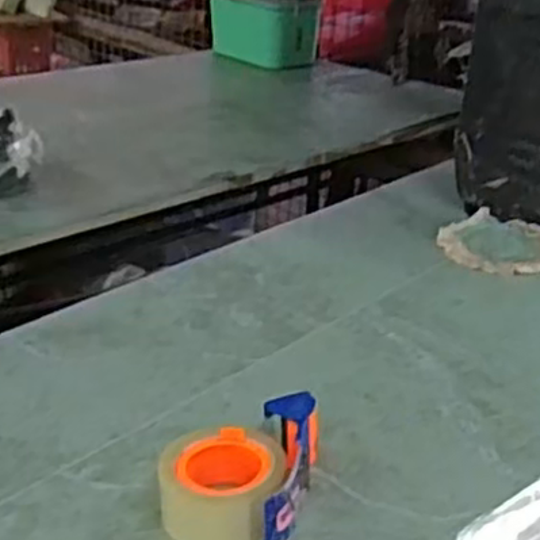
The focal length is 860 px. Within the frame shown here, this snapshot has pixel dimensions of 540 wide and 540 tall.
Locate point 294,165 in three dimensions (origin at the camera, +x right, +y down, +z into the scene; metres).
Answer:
(0.056, -0.226, 1.912)

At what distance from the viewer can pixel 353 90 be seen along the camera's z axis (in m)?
2.597

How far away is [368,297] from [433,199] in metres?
0.346

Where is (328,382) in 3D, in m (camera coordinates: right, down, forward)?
(0.060, 0.116, 0.882)

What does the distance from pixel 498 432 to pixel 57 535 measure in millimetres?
402

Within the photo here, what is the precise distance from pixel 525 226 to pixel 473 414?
498 millimetres

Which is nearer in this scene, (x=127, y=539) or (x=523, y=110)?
(x=127, y=539)

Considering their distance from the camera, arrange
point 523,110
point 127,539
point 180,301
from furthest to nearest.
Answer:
point 523,110, point 180,301, point 127,539

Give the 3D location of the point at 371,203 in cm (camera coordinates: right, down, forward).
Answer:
(15.9, -10.3, 134.6)

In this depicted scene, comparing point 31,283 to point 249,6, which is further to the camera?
point 249,6

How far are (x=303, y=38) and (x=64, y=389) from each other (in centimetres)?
216.6

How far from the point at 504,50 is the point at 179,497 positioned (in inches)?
32.76

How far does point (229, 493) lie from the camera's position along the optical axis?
2.136 feet

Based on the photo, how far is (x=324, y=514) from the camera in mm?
699

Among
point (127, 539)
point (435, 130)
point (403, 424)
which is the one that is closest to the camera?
point (127, 539)

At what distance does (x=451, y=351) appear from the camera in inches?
36.34

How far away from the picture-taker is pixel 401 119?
2295mm

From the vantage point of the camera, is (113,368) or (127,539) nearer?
(127,539)

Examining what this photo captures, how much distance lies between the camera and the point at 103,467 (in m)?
0.753

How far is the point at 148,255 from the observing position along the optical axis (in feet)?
7.564

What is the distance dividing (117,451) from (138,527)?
106 mm

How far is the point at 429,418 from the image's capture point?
821 millimetres

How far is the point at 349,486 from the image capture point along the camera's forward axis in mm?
737
